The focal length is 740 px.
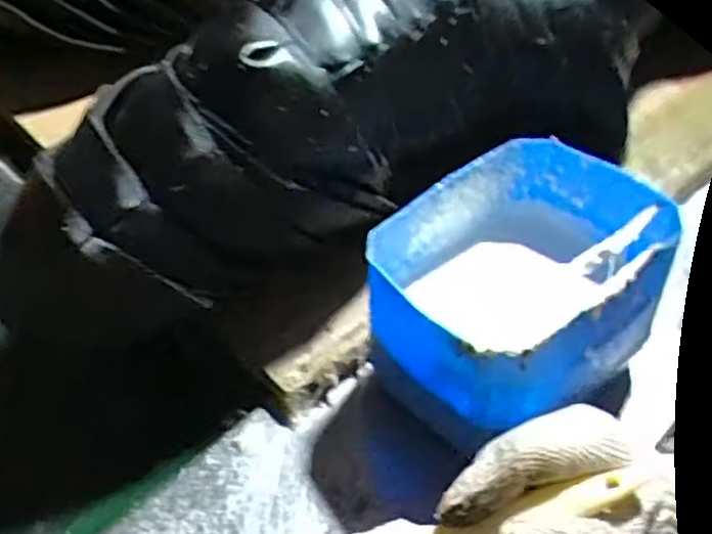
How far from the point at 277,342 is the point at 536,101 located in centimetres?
29.5

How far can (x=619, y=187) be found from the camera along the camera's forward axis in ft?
1.69

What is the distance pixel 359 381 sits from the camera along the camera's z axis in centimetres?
54.4

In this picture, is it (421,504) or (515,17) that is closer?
(421,504)

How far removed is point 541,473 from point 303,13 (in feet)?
1.09

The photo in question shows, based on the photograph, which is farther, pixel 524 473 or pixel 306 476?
pixel 306 476

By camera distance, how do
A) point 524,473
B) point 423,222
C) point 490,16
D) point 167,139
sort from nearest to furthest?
point 524,473, point 167,139, point 423,222, point 490,16

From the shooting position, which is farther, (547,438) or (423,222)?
(423,222)

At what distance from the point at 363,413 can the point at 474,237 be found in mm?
153

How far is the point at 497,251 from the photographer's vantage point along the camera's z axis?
55.5cm

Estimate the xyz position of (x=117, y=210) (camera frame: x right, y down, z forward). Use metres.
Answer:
(-0.145, -0.034, 0.448)

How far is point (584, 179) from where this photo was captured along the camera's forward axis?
523 millimetres

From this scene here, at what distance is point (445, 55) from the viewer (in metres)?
0.55

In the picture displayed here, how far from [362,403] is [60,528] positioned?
215mm

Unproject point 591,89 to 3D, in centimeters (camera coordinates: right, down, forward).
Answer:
(20.7, -15.6, 64.9)

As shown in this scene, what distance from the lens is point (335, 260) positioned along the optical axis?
54.7 cm

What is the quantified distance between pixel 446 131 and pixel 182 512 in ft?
1.09

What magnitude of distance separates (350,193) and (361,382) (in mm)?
138

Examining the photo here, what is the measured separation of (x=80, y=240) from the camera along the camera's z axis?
441mm

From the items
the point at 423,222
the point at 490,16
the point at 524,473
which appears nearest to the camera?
the point at 524,473

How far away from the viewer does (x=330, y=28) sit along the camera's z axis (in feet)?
1.65

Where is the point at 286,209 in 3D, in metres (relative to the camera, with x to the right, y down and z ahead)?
(-0.045, -0.038, 0.485)

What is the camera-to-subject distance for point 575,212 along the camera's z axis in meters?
0.55
